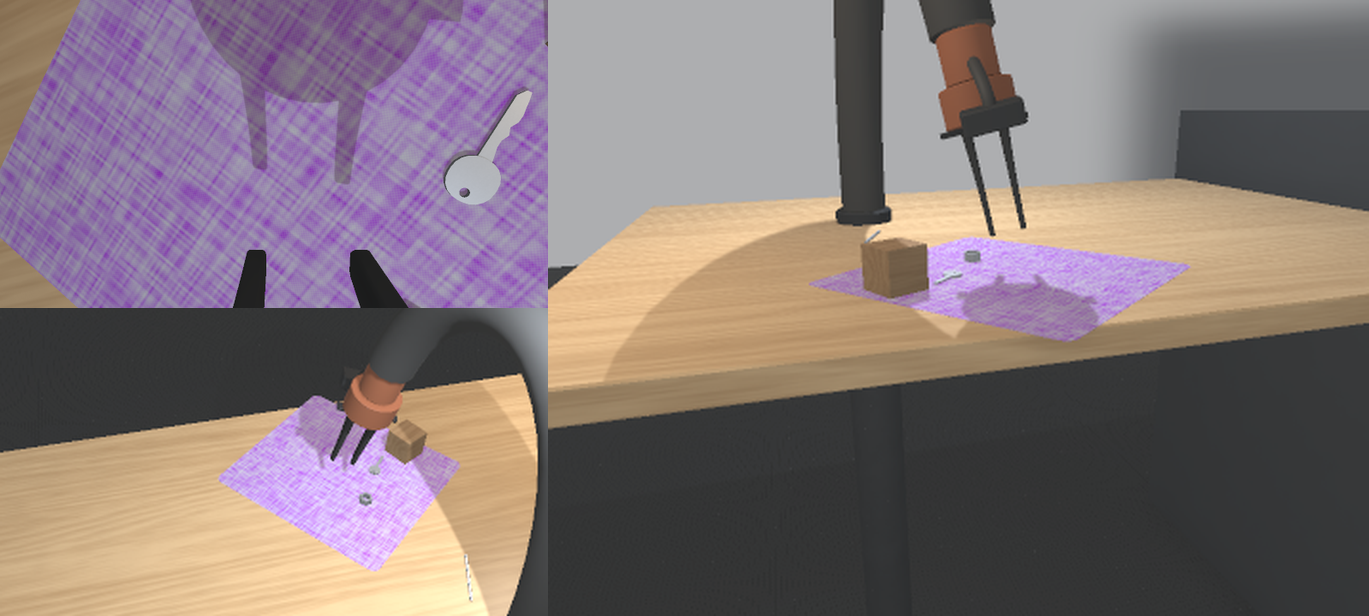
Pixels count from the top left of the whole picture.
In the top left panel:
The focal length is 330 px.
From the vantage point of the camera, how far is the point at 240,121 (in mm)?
159

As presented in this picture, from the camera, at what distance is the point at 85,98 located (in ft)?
0.582

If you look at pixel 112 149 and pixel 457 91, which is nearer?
pixel 457 91

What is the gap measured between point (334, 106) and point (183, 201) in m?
0.089

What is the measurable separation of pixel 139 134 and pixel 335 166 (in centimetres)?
10.0

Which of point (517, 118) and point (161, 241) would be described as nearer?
point (517, 118)

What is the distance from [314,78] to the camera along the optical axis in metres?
0.148

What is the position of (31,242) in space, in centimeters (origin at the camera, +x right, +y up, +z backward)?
(-14.3, -5.2, -19.7)

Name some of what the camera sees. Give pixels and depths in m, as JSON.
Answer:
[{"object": "key", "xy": [481, 164], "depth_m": 0.134}]

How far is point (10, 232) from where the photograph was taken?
20.0cm

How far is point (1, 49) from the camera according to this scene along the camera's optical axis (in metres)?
0.187

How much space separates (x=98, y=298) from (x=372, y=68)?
19.1cm

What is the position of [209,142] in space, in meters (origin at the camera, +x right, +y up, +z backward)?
(-0.032, 0.006, -0.164)

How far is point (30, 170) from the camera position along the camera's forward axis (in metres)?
0.192

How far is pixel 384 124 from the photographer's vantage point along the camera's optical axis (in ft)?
0.471

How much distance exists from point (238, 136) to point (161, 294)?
0.097 meters

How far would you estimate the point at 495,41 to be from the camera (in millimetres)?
130
